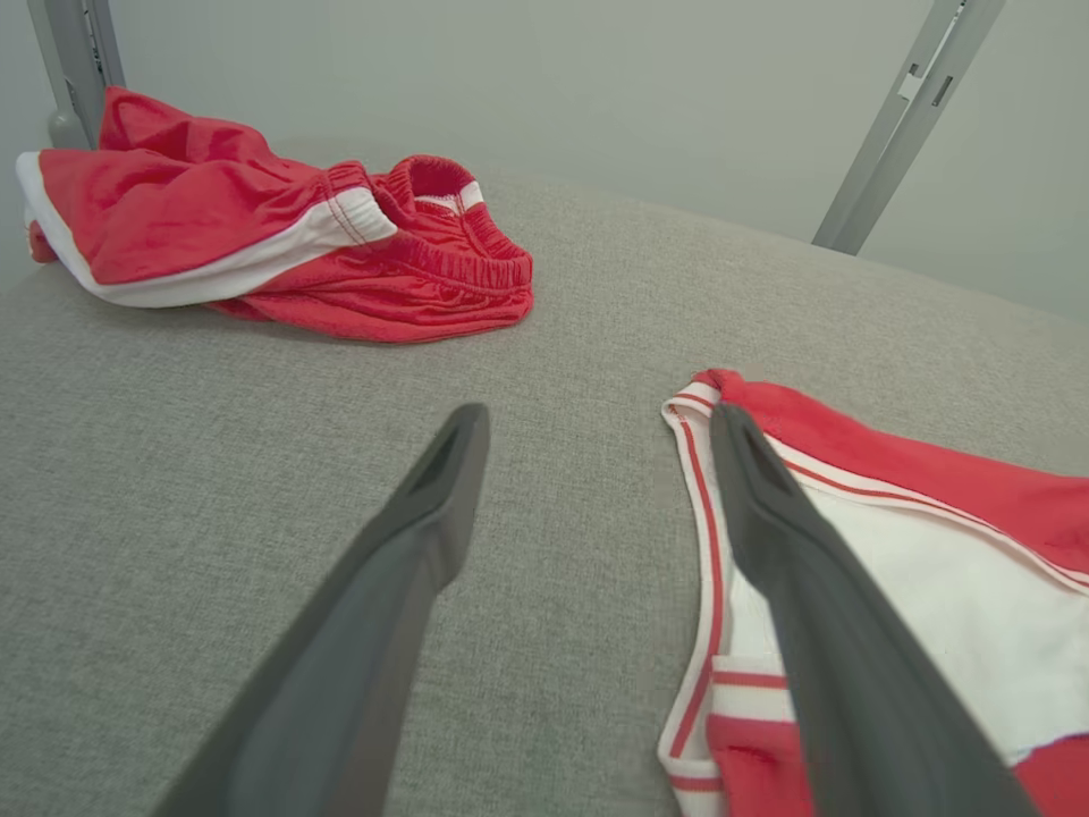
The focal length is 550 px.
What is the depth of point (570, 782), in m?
0.160
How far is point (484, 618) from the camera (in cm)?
18.1
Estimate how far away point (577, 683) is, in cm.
17.5
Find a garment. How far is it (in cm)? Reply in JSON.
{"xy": [180, 219], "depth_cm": 22.9}
